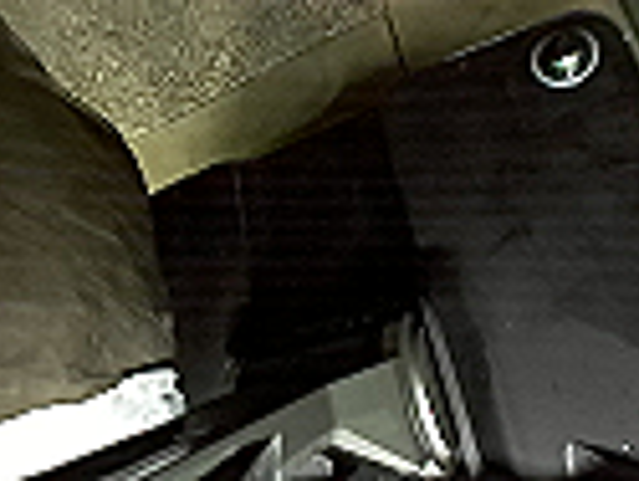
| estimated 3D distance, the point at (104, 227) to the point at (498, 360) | 13 inches |
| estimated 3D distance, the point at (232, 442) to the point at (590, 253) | 12 inches |
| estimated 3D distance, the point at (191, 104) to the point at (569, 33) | 28 inches |
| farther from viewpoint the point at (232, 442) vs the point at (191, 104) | The point at (191, 104) |
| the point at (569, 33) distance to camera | 16 inches |
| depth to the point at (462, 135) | 17 inches |
